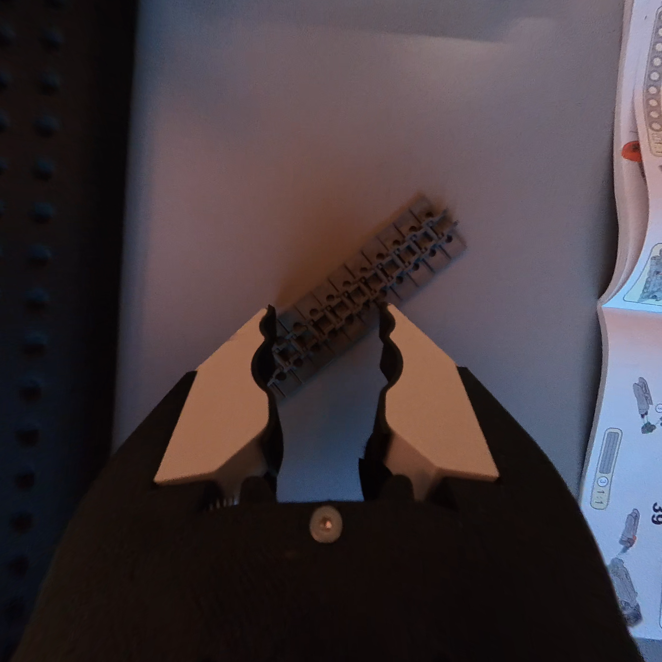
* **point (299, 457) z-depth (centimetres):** 15.9
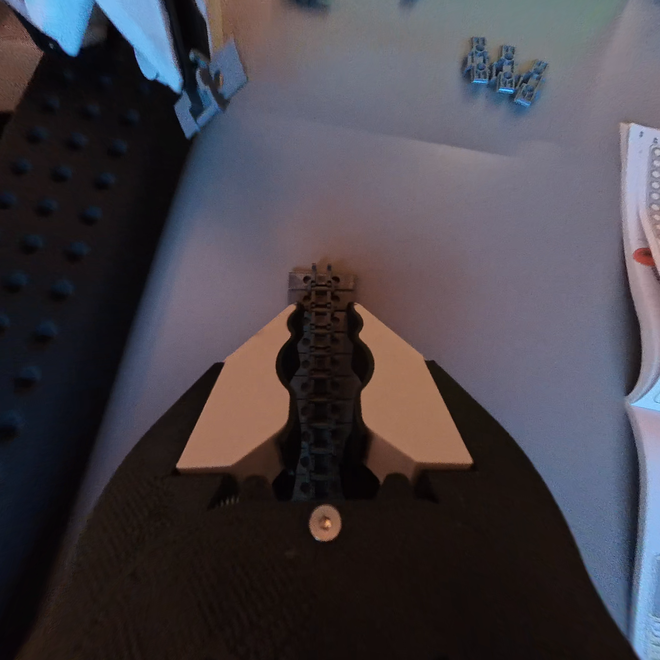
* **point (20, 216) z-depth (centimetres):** 14.5
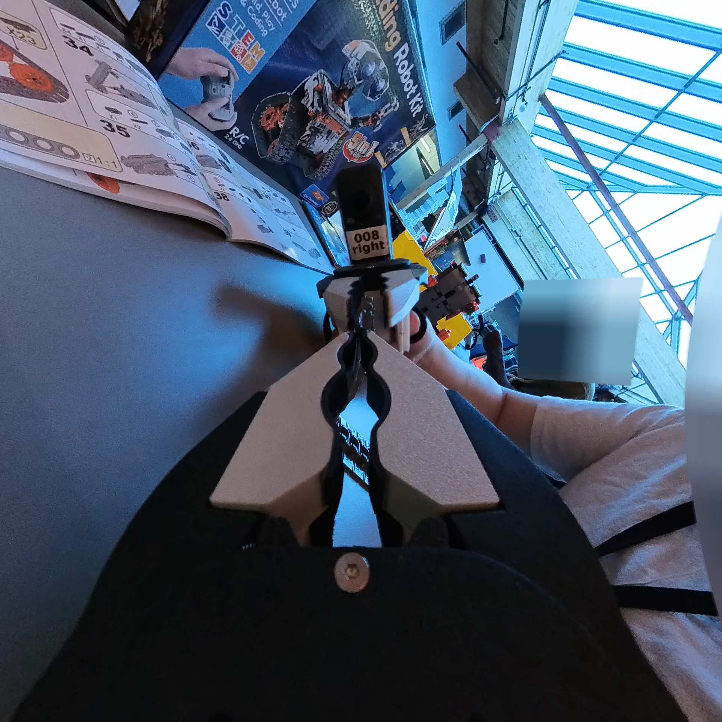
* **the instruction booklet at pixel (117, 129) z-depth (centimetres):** 16.8
